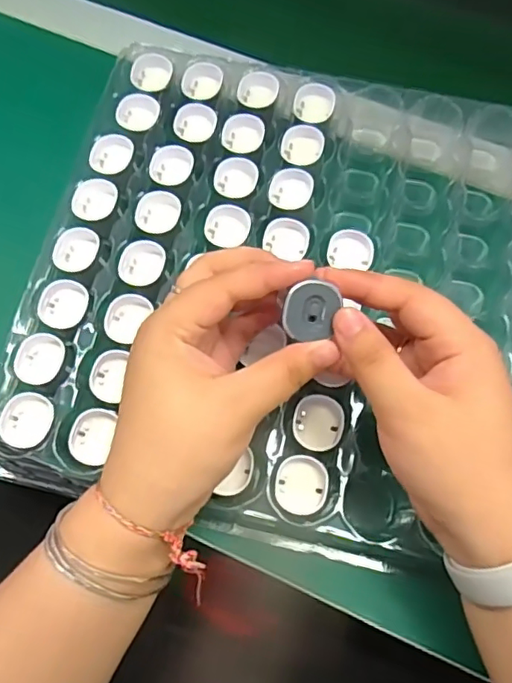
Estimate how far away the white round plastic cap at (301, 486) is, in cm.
31.3
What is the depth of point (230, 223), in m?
0.36
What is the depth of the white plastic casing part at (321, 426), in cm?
32.2
